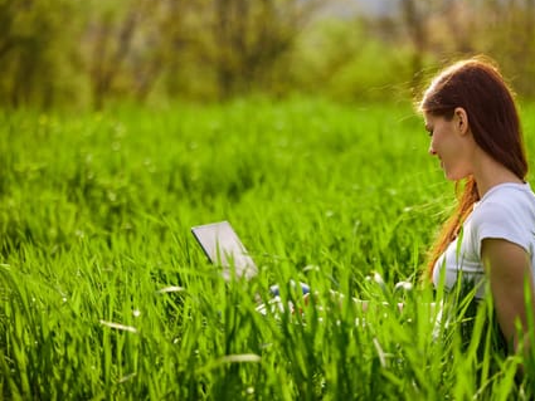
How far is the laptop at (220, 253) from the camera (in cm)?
283.0
